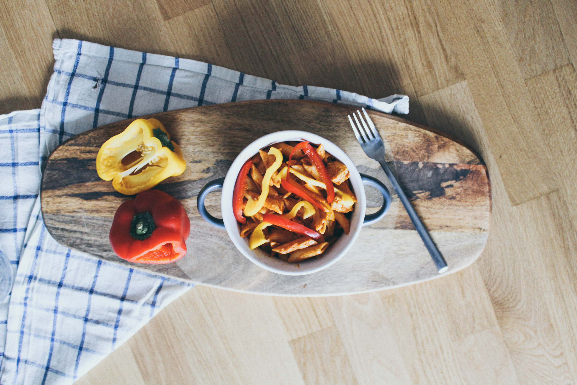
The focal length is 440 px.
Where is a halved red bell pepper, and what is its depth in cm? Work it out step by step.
Location: (150, 229)
Edge pixels: (110, 238), (189, 220)
Apparent size = sqrt((189 - 110)^2 + (238 - 220)^2) = 81 px
True size ≈ 8.6 cm
Distance from the camera = focal length * true size / apparent size = 440 * 8.6 / 81 = 46.7 cm
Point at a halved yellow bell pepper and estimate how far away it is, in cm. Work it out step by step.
Location: (139, 157)
Edge pixels: (96, 171), (177, 145)
Apparent size = sqrt((177 - 96)^2 + (171 - 145)^2) = 85 px
True size ≈ 9.1 cm
Distance from the camera = focal length * true size / apparent size = 440 * 9.1 / 85 = 47.1 cm
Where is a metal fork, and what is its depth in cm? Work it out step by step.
Location: (378, 156)
Edge pixels: (353, 113), (444, 271)
Apparent size = sqrt((444 - 353)^2 + (271 - 113)^2) = 182 px
True size ≈ 20.2 cm
Distance from the camera = focal length * true size / apparent size = 440 * 20.2 / 182 = 48.8 cm
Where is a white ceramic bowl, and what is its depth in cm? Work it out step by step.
Location: (263, 255)
Edge pixels: (197, 201), (386, 212)
Apparent size = sqrt((386 - 197)^2 + (212 - 201)^2) = 189 px
True size ≈ 18.0 cm
Distance from the camera = focal length * true size / apparent size = 440 * 18.0 / 189 = 41.9 cm
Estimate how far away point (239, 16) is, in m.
0.56
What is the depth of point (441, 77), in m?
0.56
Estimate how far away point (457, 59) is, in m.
0.56
